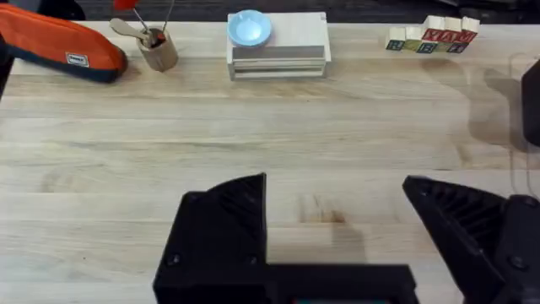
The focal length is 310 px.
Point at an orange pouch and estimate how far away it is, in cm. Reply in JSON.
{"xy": [47, 40], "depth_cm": 54.0}
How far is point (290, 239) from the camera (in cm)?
48.7
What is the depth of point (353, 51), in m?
0.616
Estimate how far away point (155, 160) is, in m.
0.535
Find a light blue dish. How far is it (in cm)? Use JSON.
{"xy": [250, 24], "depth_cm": 55.7}
